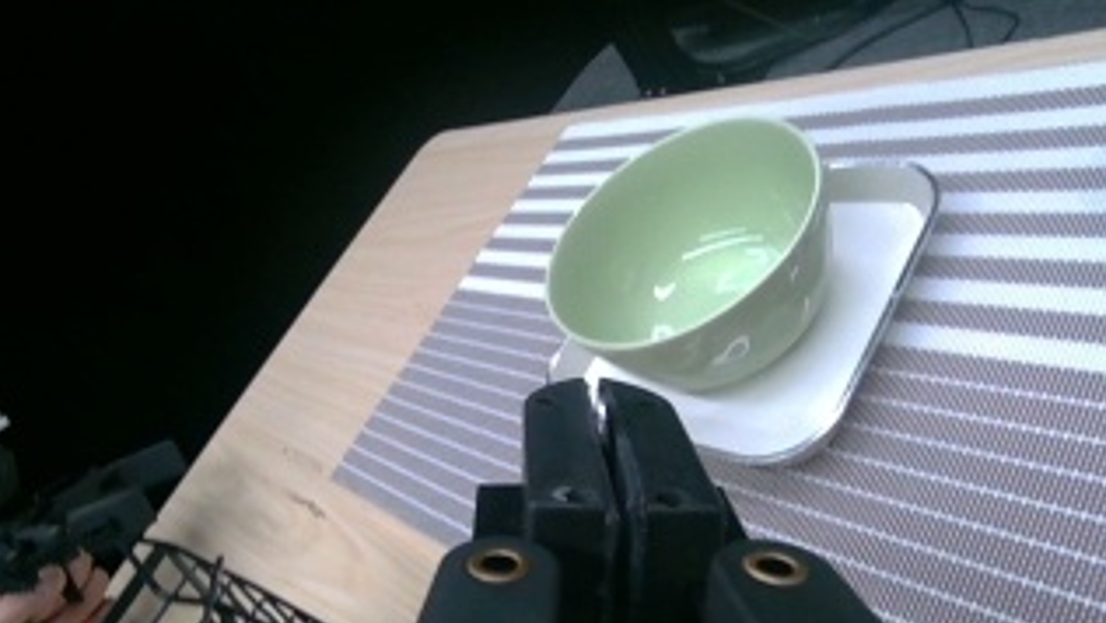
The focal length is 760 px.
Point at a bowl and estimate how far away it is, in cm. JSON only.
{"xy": [687, 274], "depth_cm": 36.2}
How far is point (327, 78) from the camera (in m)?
1.224
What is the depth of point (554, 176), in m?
0.523
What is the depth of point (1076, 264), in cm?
26.9
